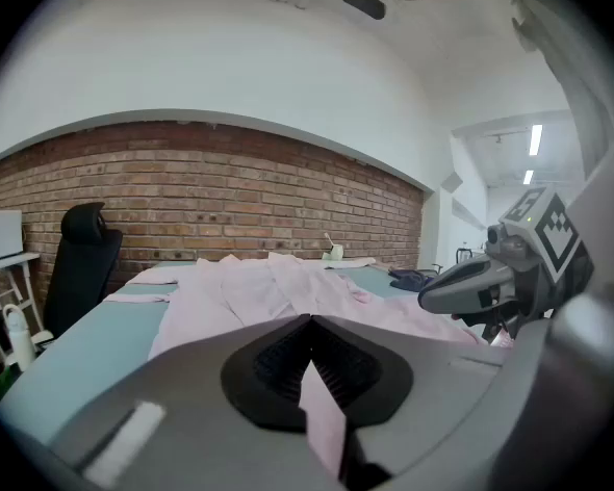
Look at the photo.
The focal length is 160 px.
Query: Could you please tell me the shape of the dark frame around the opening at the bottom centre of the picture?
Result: Roughly hexagonal, with rounded corners
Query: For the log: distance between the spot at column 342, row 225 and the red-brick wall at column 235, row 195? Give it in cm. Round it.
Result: 66cm
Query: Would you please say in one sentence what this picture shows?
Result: A wide-angle view from a gripper shows a pale pink garment spread out on a light blue-green table in a room with a brick wall.
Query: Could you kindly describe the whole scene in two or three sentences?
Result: A pale pink piece of clothing lies across a blue-green tabletop, with a small light-coloured cup and some dark fabric further back. Behind the table are a black high-backed chair and a brick wall with white wall above it. Grey gripper parts fill the foreground, and another grey device with a black-and-white patterned marker is on the right.
